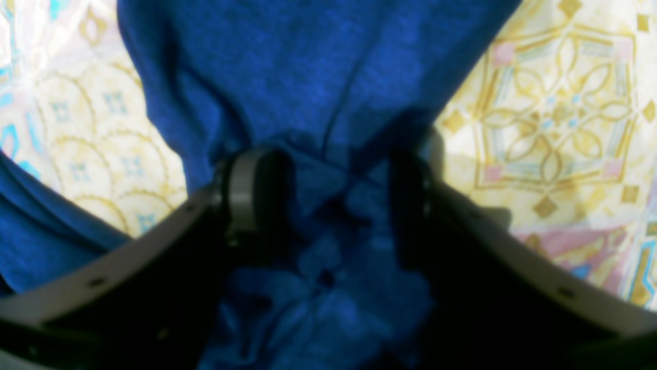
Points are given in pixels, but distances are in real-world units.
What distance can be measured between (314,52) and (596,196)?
126 millimetres

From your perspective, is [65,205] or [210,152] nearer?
[210,152]

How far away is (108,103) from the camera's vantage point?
123mm

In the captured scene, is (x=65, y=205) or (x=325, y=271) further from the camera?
(x=65, y=205)

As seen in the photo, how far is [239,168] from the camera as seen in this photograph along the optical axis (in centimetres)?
8.4

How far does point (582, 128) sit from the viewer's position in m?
0.11

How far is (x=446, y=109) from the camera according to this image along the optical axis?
0.11m

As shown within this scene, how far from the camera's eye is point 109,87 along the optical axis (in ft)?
0.40

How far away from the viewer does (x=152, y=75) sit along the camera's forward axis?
99 mm

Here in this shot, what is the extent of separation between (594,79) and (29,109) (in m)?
0.24

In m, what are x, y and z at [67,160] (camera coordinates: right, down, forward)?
(-0.126, -0.012, 0.133)

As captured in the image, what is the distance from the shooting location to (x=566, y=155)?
0.362 ft

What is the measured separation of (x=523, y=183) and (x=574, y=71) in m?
0.04

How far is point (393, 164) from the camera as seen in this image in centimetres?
10.0

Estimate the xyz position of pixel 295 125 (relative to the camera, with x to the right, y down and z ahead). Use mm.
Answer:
(-12, -22, 103)

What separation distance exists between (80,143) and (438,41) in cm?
15.8

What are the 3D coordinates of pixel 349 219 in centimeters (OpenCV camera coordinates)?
(0.8, 1.3, 10.9)

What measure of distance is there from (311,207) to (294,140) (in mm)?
26

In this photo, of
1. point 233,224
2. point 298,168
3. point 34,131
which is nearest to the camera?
point 233,224

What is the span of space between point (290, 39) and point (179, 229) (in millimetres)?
70

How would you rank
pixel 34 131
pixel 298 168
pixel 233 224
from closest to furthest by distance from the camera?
pixel 233 224 < pixel 298 168 < pixel 34 131

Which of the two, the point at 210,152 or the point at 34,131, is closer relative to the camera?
the point at 210,152

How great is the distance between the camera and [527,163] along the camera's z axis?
0.11m
